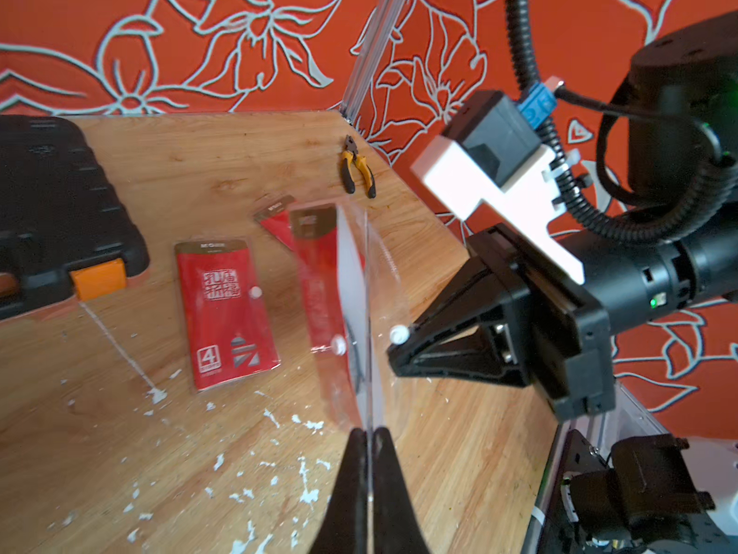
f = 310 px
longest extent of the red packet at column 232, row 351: 161 mm
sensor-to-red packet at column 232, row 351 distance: 313 mm
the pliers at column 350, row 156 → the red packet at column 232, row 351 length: 418 mm
